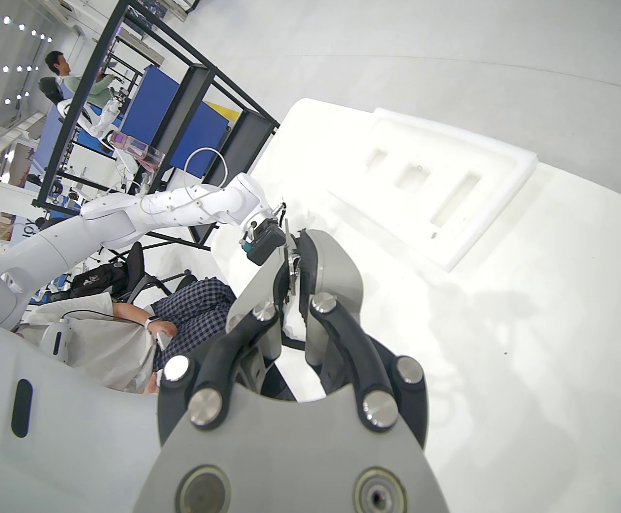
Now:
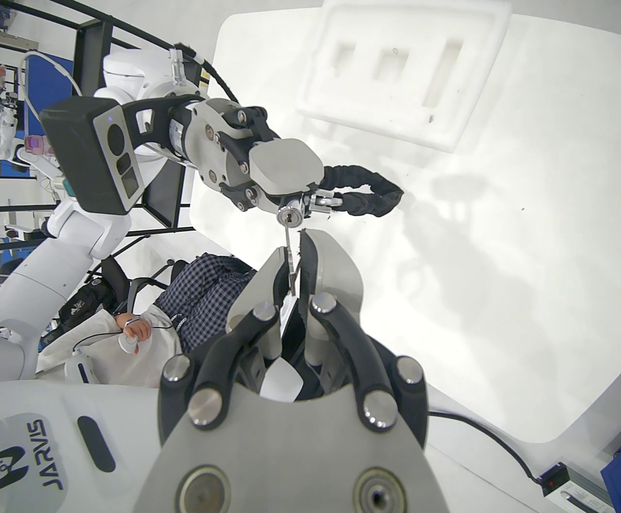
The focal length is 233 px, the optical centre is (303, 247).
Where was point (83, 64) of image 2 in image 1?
[186, 90]
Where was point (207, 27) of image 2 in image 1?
[295, 95]
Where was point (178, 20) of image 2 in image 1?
[276, 82]
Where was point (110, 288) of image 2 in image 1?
[126, 275]
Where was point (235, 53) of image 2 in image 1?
[297, 127]
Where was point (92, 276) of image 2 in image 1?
[117, 258]
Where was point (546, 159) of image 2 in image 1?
[540, 310]
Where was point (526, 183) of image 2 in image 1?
[514, 327]
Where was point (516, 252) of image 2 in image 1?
[488, 397]
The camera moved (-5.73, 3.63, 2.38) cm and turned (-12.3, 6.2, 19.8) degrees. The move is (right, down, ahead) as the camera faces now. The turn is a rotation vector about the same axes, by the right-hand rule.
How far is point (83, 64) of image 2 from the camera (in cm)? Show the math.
Same point in image 1: (186, 90)
Lens distortion: too large to triangulate
Depth ≈ 76.9 cm
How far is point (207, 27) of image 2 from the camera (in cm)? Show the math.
Same point in image 1: (295, 95)
Lens distortion: too large to triangulate
Depth ≈ 135.0 cm
